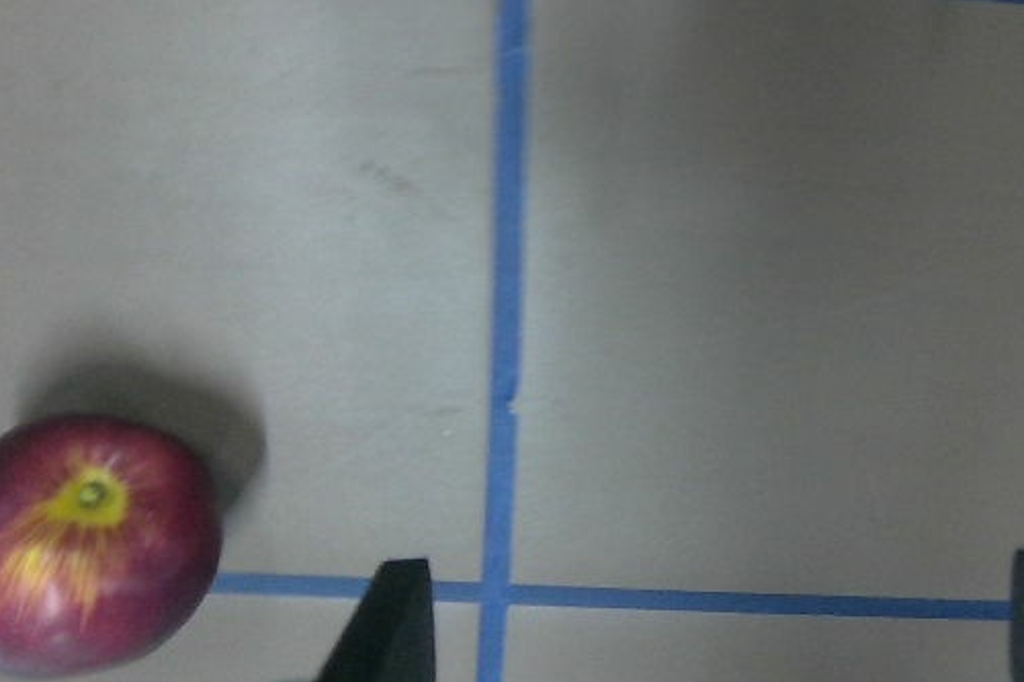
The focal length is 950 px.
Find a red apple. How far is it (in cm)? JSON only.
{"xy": [101, 527], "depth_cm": 27.3}
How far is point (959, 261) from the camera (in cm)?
32.1
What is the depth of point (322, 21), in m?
0.279
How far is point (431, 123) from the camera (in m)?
0.292
